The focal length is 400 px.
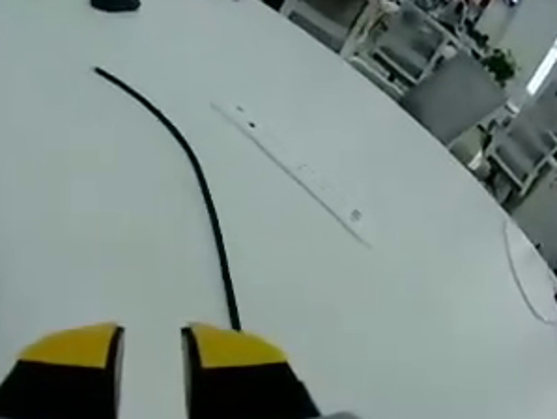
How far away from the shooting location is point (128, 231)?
0.343 metres

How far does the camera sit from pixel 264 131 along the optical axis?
571 mm

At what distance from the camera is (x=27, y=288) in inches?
10.06

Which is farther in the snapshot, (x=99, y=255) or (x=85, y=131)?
(x=85, y=131)

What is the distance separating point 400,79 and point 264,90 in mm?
2458

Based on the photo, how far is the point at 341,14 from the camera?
2.012m

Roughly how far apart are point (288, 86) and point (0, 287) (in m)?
0.605

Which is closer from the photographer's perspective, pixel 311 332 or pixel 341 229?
pixel 311 332

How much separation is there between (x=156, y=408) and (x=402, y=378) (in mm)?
281

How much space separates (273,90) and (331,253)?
0.334 metres

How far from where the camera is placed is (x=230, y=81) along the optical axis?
62.3 centimetres

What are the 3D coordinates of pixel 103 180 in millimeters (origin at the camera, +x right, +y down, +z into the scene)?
(-172, -27, 361)

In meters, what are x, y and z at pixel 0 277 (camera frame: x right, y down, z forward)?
(-0.207, 0.061, 0.246)

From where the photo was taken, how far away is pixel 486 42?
5.782 meters

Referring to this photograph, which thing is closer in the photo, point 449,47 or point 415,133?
point 415,133

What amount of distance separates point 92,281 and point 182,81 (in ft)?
1.179

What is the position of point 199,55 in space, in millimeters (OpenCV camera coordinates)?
(-129, -265, 632)

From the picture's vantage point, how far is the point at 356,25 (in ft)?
6.652

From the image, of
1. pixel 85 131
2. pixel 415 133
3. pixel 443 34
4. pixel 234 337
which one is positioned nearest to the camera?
pixel 234 337

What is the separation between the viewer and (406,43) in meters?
2.703

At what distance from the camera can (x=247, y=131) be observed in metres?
0.548

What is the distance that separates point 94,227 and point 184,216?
0.095 meters

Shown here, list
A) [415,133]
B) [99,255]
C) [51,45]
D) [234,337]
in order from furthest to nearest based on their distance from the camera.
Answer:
[415,133], [51,45], [99,255], [234,337]
